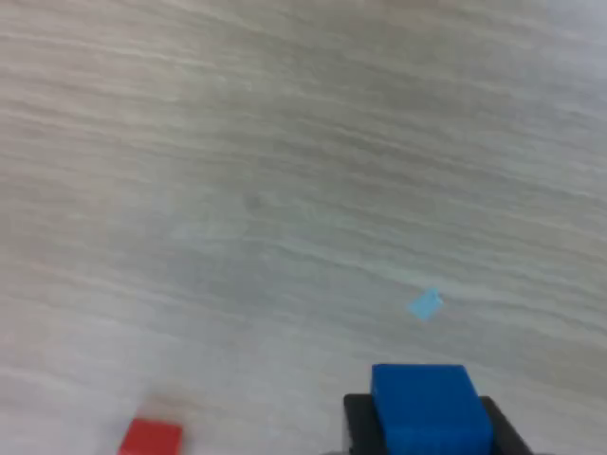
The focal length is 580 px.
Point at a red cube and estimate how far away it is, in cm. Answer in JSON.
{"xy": [148, 436], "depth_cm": 28.4}
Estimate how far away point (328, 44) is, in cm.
21.3
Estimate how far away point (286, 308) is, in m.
0.263
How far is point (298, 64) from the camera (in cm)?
21.7
